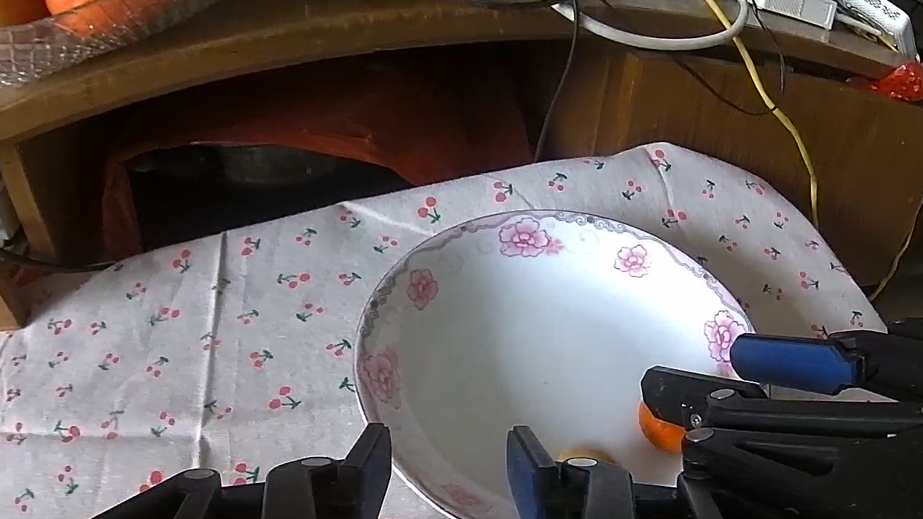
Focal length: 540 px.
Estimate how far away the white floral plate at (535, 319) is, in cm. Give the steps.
True span ≈ 13.3 cm
Opposite edges: (381, 283), (637, 424)
Span in the image = √((637 − 381)² + (424 − 283)²) = 292 px
Depth = focal length × true span ÷ span in the image = 540 × 13.3 ÷ 292 = 24.6 cm
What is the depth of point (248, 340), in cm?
26.6
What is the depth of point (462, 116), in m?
0.44
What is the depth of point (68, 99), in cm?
21.1
